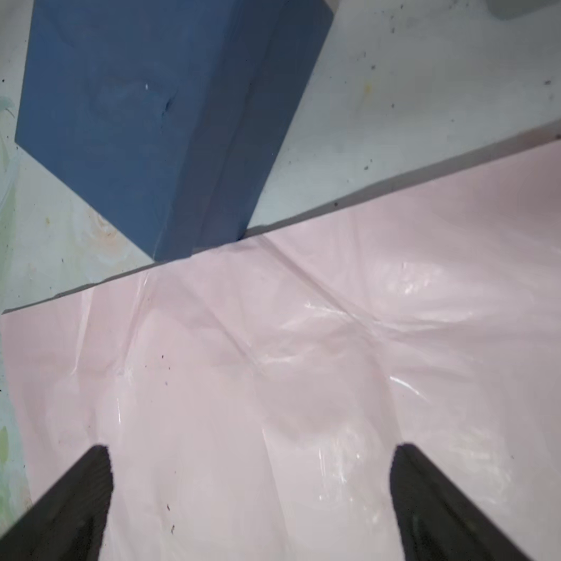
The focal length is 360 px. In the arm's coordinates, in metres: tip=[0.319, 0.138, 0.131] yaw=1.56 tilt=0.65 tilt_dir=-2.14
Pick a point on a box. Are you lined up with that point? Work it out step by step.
Box: pixel (148, 78)
Where the gripper would land if it went straight down: (366, 333)
Offset right in the picture ≈ -0.077 m
Offset up in the picture ≈ 0.115 m
Picture right, in the arm's axes = (cos(yaw), sin(yaw)) = (cos(1.56), sin(1.56)) = (0.011, 1.000)
Picture up, in the arm's axes = (-sin(yaw), cos(yaw)) = (-1.000, 0.011)
Move = offset right × picture right + offset up × picture up = -0.077 × (0.011, 1.000) + 0.115 × (-1.000, 0.011) = (-0.116, -0.076) m
Goal = tip + move = (0.319, 0.138) + (-0.116, -0.076) = (0.203, 0.062) m
Length of the move = √((-0.116)² + (-0.076)²) = 0.139 m
Lined up (within 0.02 m)? 0.139 ≥ 0.02, so no
